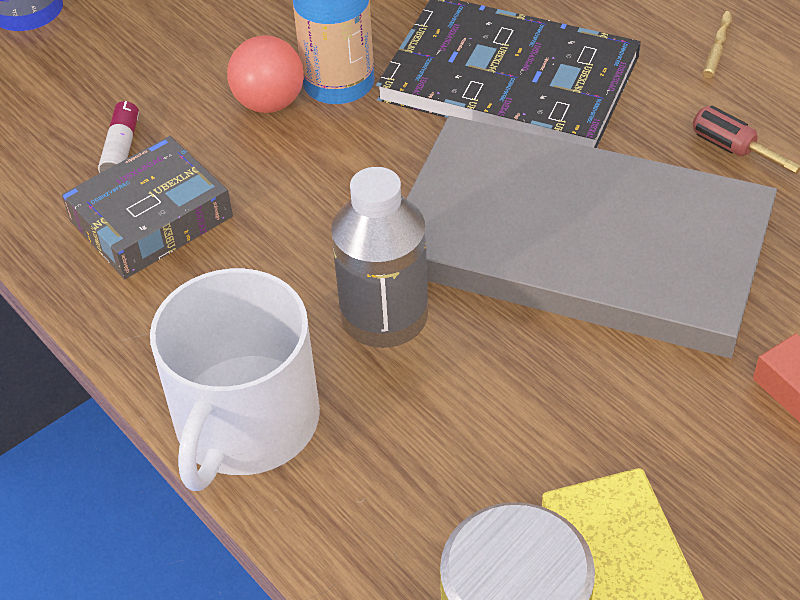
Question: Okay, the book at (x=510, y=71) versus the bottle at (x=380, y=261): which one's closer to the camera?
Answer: bottle

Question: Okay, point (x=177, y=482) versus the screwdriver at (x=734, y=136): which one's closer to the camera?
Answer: point (x=177, y=482)

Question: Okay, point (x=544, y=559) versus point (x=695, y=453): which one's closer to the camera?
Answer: point (x=544, y=559)

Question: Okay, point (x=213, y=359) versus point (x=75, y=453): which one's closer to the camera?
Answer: point (x=213, y=359)

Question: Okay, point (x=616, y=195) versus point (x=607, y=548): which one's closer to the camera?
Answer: point (x=607, y=548)

